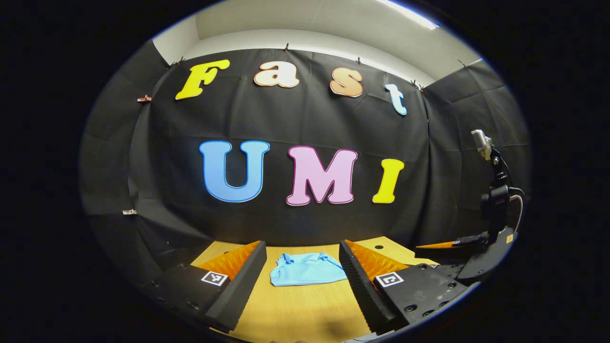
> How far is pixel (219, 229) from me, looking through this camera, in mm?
660 millimetres
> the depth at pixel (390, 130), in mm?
756 millimetres
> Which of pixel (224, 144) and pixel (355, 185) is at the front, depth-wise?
pixel (224, 144)
